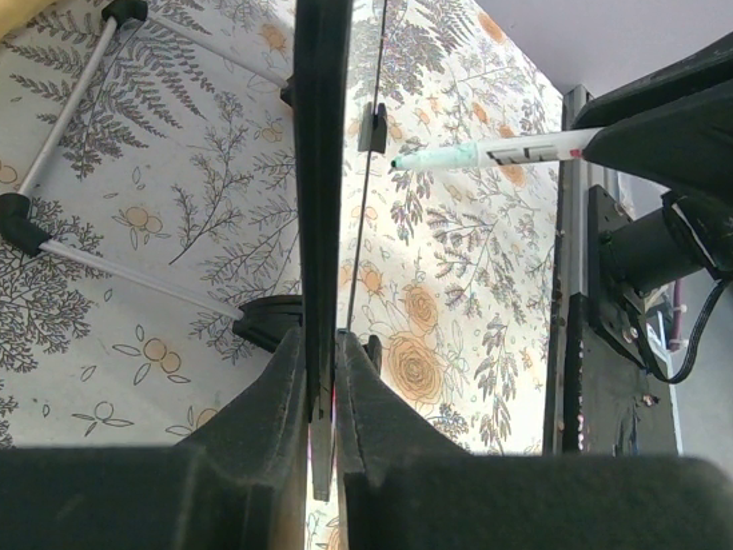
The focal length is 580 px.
<question>From where this photo was taken, how far away is point [32, 363], in cm?</question>
<answer>19 cm</answer>
<question>how far is point [186, 154] from point [32, 363] in real life
I need it in cm.</question>
<answer>13 cm</answer>
<question>Report the depth value at point [235, 393]. I need it in cm.</question>
<answer>24 cm</answer>
<question>Compared with point [479, 266], is point [122, 86] farther from the camera? Answer yes or no.</question>
<answer>no</answer>
<question>quick q: point [186, 154] under 10 cm from the cam? Answer yes or no.</question>
<answer>no</answer>
<question>Camera distance of point [307, 409], in cm?</question>
<answer>10 cm</answer>
